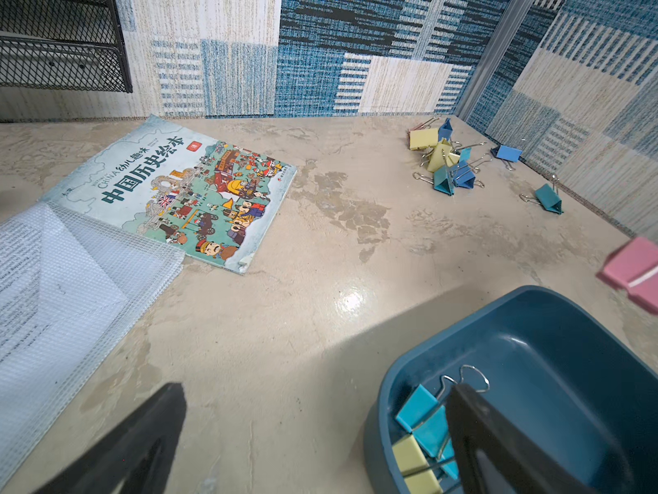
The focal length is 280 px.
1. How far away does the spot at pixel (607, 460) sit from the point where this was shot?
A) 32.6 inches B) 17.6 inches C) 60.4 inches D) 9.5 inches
D
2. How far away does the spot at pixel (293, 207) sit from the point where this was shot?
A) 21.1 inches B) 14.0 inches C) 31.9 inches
B
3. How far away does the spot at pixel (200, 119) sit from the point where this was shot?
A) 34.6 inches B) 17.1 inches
B
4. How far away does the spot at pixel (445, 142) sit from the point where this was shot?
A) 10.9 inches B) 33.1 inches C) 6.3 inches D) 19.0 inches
D
